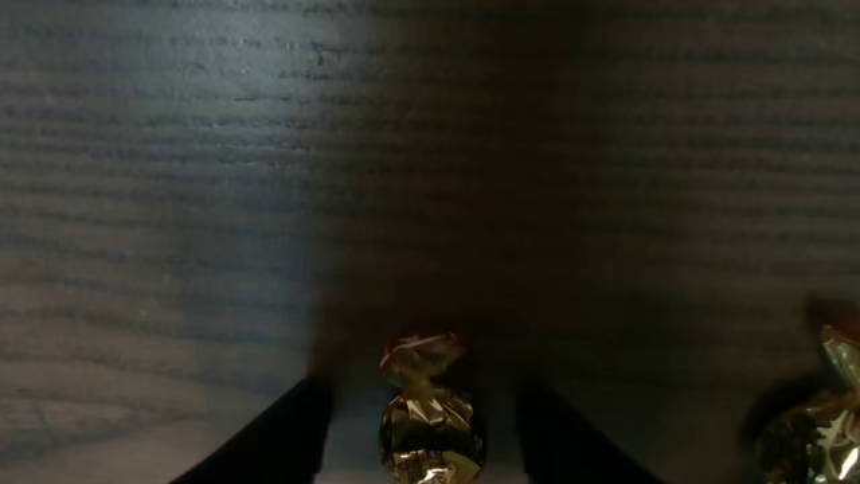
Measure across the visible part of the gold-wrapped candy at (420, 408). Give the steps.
True size ≈ 1.6 cm
Edges: (387, 408), (472, 408)
Apparent size = 472 - 387 = 85 px
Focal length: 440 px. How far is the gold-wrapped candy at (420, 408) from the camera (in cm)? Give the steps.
Depth = focal length × true size / apparent size = 440 × 1.6 / 85 = 8.3 cm
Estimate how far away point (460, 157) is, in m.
0.08
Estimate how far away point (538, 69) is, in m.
0.07
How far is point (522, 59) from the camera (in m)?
0.07
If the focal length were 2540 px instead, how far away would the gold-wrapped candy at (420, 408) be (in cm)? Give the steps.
Depth = focal length × true size / apparent size = 2540 × 1.6 / 85 = 47.8 cm
